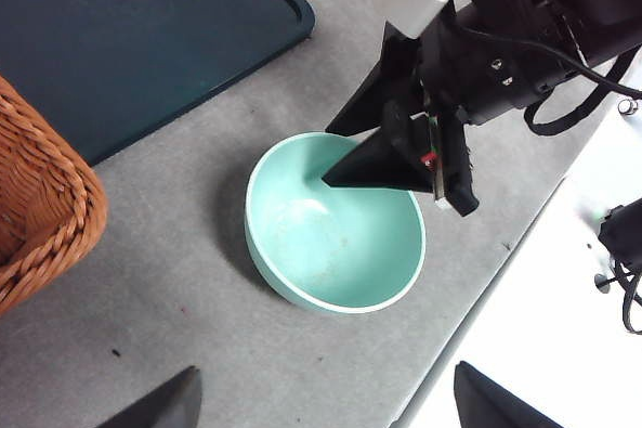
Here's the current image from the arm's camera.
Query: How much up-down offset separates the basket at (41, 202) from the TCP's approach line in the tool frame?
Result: up: 1.1 cm
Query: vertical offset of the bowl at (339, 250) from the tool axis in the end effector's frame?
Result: down: 4.7 cm
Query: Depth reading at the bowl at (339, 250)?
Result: about 35.5 cm
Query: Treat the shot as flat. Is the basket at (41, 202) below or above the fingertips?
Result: above
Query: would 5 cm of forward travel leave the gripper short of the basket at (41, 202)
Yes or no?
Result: yes
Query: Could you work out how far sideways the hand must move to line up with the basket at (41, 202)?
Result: left: 14.5 cm
